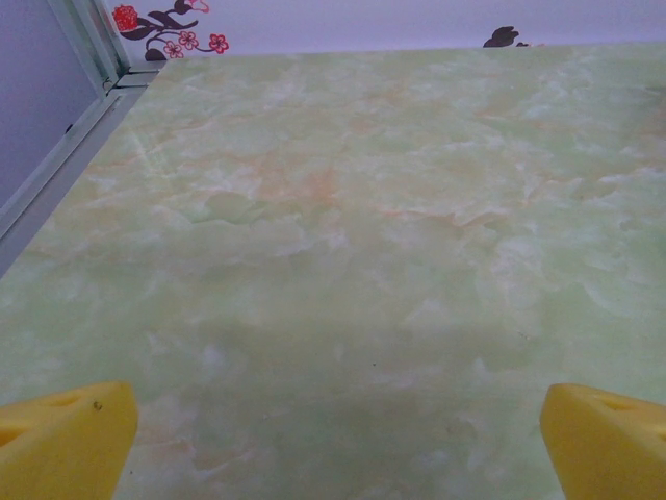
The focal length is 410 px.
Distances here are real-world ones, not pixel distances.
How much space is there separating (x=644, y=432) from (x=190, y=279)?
192mm

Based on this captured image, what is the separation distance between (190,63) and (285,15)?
103mm

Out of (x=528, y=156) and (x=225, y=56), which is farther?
(x=225, y=56)

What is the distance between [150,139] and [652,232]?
1.071 ft

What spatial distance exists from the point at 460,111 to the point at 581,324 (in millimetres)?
181

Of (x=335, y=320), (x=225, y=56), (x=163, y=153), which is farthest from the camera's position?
(x=225, y=56)

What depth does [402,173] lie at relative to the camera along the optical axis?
25.8 centimetres

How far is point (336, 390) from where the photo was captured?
0.169 metres

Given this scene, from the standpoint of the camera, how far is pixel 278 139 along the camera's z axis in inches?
11.53

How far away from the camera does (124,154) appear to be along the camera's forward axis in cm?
29.3

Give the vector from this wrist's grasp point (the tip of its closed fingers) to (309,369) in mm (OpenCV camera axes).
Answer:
(-11, 22, 80)

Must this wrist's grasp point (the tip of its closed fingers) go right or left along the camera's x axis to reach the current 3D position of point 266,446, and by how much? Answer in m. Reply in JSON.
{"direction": "left", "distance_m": 0.026}

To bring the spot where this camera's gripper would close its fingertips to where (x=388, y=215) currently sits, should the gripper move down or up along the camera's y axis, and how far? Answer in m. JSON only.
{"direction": "up", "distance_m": 0.049}

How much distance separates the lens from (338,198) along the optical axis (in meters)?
0.246

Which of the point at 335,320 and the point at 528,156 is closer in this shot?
the point at 335,320

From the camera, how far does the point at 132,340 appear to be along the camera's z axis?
0.191 meters

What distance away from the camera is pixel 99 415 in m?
0.082

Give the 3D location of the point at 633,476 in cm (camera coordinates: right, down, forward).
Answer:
(4.9, 3.7, 6.7)

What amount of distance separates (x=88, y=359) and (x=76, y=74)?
1.119 ft

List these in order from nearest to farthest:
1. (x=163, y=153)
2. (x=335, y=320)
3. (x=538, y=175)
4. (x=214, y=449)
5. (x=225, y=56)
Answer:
(x=214, y=449) → (x=335, y=320) → (x=538, y=175) → (x=163, y=153) → (x=225, y=56)

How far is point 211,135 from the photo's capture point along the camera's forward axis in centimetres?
30.1

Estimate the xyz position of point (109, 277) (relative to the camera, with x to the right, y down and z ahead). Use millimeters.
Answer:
(-119, 15, 217)

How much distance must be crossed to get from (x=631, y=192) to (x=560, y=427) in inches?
8.04

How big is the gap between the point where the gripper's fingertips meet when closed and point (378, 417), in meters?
0.076

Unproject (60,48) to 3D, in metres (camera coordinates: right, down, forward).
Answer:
(-0.256, -0.189, 0.381)

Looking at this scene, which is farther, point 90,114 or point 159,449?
point 90,114

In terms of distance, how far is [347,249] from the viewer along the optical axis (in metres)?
0.219
